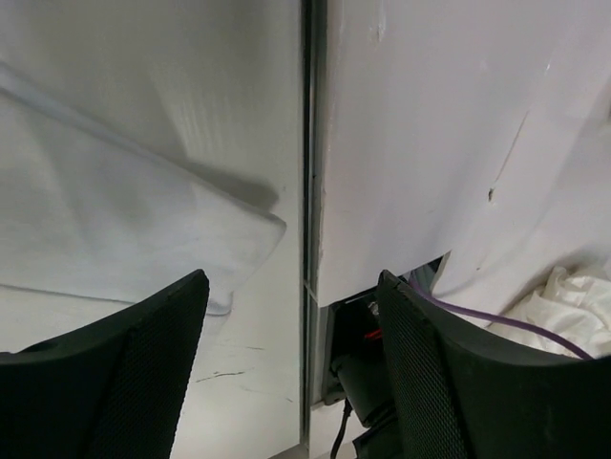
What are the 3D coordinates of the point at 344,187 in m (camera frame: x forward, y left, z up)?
(0.213, -0.022, 0.026)

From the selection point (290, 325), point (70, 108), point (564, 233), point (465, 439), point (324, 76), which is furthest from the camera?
point (564, 233)

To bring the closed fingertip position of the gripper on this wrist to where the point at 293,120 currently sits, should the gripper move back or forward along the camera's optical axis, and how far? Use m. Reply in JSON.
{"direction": "forward", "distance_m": 0.030}

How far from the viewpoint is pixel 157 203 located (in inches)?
6.98

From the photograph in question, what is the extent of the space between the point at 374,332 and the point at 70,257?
0.257 metres

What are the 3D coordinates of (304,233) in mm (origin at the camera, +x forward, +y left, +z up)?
(241, 1, 0)

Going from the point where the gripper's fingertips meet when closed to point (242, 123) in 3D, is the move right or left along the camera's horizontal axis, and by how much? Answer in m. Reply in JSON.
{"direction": "left", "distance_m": 0.023}

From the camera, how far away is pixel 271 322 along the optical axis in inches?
11.36

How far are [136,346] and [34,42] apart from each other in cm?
10.6

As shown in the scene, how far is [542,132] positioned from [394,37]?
166 millimetres

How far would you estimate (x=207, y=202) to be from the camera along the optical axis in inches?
7.47

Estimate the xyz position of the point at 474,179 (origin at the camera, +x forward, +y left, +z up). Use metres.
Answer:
(0.265, -0.120, 0.038)

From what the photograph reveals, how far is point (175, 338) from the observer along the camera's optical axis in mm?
111

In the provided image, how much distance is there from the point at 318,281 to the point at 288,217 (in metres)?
0.063

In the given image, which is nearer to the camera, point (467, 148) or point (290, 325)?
point (467, 148)

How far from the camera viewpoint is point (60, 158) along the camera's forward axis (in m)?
0.146

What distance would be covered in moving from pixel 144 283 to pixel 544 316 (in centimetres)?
48.1

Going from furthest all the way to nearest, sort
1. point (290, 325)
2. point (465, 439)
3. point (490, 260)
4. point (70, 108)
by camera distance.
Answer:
point (490, 260), point (290, 325), point (70, 108), point (465, 439)

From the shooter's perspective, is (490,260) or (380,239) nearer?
(380,239)

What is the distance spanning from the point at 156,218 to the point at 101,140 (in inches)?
1.84

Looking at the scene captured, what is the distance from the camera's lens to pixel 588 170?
0.338m

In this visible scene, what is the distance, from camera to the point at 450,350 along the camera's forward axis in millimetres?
73

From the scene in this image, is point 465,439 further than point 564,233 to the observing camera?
No

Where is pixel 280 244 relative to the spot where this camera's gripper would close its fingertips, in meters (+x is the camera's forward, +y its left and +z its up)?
(0.085, 0.010, 0.010)

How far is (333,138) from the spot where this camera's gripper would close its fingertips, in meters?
0.077

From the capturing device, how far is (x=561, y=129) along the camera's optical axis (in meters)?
0.275

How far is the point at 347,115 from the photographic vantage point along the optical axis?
7.11 inches
